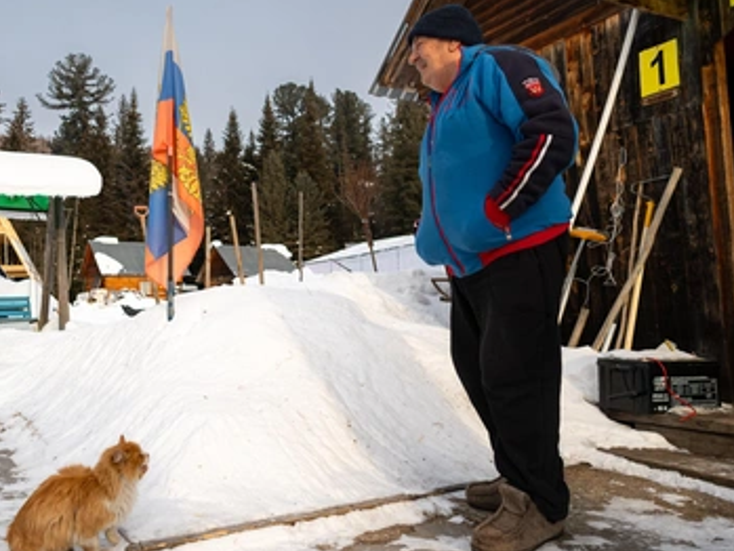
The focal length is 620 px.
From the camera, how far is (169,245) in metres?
4.56

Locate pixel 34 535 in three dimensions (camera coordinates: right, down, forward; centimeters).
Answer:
(-108, 85, 188)

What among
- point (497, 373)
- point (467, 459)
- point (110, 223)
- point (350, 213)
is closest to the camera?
point (497, 373)

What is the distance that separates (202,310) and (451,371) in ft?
5.58

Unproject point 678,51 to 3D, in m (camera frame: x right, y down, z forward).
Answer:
(2.24, -1.67, 5.14)

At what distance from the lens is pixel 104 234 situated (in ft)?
138

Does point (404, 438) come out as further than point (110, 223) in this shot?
No

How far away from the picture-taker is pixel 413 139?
47.0 meters

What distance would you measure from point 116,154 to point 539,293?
4987 centimetres

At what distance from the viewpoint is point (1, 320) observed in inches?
418

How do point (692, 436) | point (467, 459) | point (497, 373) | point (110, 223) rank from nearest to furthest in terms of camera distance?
point (497, 373)
point (467, 459)
point (692, 436)
point (110, 223)

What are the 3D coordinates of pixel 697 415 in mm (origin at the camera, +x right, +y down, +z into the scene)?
(1974, 860, 4326)

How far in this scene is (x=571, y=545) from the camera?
2.40 m

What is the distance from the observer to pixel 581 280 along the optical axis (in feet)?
19.3

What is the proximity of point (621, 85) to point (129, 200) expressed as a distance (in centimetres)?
4360

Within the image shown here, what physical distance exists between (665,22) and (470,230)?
381 centimetres

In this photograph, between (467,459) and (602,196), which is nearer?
(467,459)

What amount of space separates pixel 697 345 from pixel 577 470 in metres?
2.03

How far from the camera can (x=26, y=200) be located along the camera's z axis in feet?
33.3

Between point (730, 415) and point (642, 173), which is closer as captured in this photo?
point (730, 415)

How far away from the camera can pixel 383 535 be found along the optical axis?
238 cm

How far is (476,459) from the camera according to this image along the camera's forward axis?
11.4 feet

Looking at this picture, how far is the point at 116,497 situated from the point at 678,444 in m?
3.40
